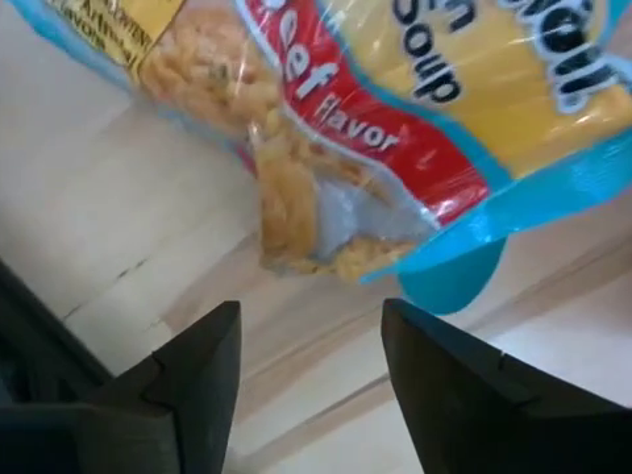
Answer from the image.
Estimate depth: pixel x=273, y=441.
7.2 inches

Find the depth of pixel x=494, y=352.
3.0 inches

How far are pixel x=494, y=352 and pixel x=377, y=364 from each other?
4.2 inches

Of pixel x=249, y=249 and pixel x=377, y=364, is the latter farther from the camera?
yes

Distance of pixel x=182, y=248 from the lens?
5.9 inches

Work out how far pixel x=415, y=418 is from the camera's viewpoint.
3.5 inches

